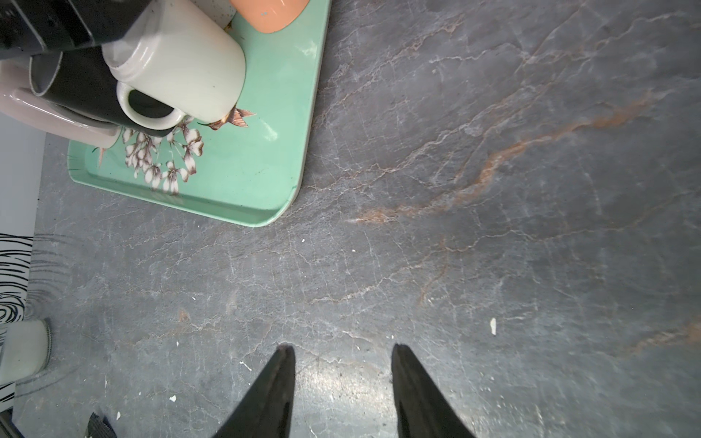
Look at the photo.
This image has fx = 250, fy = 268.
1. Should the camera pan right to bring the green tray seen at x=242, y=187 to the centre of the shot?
no
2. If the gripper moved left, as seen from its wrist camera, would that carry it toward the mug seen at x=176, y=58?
yes
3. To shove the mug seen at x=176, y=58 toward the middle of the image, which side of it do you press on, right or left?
left
